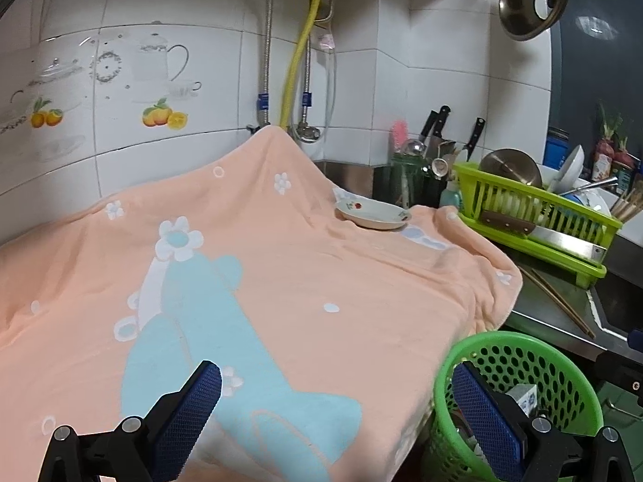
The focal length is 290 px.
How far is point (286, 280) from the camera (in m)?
0.431
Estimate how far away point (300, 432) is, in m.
0.221
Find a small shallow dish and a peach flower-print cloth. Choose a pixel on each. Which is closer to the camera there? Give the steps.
Small shallow dish: pixel (369, 210), depth ≈ 72.9 cm
Peach flower-print cloth: pixel (328, 323), depth ≈ 35.0 cm
Compare the depths: 35.0 < 72.9
Answer: peach flower-print cloth
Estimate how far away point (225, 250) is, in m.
0.506
